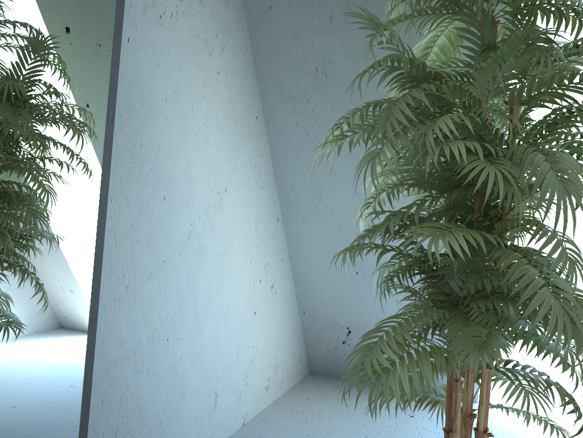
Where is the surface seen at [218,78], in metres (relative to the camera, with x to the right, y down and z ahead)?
(-0.30, -0.57, 2.07)

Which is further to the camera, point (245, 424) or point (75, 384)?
point (245, 424)

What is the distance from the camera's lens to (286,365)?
3.09m

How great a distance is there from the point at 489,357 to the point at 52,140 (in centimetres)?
119

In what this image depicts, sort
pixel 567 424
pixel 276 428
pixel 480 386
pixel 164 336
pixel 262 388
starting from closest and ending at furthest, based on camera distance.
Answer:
1. pixel 480 386
2. pixel 164 336
3. pixel 276 428
4. pixel 262 388
5. pixel 567 424

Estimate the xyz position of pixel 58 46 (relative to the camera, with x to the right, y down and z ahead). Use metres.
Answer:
(-0.61, -0.45, 1.31)

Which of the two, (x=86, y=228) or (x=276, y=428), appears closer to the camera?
(x=86, y=228)

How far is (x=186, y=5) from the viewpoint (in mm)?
1821

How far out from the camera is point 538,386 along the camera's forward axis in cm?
173

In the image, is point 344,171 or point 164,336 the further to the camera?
point 344,171

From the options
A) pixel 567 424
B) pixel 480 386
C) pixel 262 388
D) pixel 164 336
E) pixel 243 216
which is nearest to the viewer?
pixel 480 386

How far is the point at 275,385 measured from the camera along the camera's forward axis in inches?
116

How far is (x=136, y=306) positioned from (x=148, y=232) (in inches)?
9.7

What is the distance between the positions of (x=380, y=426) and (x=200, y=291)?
1.32 m

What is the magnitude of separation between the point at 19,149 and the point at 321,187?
5.42 ft

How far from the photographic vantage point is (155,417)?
1814 mm

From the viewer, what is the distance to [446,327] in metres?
1.35

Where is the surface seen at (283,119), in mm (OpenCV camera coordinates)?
(-41, -492, 2501)

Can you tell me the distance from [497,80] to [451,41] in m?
0.42

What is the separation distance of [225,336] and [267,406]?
779 mm

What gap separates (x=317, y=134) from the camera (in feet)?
8.15

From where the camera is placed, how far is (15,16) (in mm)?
1187

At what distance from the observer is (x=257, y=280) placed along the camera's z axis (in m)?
2.59
